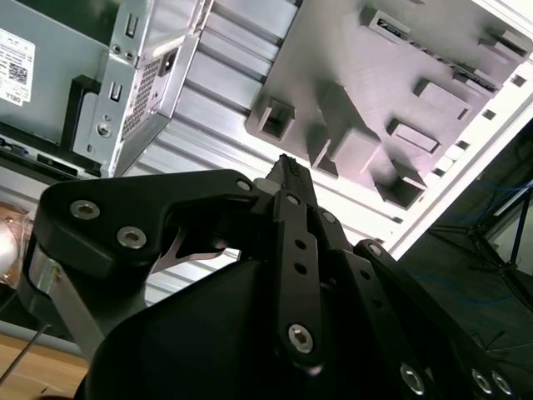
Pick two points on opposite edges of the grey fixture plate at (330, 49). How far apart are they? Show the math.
Physical size ~ 21.3 cm
Edge pixels: (289, 32), (468, 122)
Size in the image = sqrt((468 - 289)**2 + (122 - 32)**2) = 200 px
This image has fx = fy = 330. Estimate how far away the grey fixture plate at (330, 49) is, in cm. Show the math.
Depth = focal length * physical size / size in the image = 330 * 21.3 / 200 = 35.1 cm
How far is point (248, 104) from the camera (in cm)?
35.9
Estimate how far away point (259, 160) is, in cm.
39.3
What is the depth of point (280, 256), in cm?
8.8
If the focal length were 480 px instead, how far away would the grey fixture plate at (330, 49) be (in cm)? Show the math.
Depth = focal length * physical size / size in the image = 480 * 21.3 / 200 = 51.1 cm
